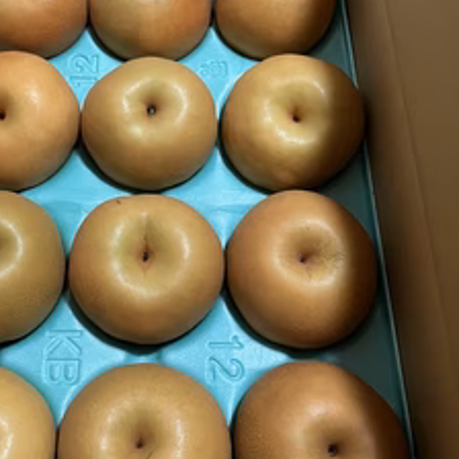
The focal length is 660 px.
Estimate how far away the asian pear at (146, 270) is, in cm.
40.3
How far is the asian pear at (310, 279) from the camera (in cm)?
40.3
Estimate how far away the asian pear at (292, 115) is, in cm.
44.8
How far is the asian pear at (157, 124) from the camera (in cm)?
46.7
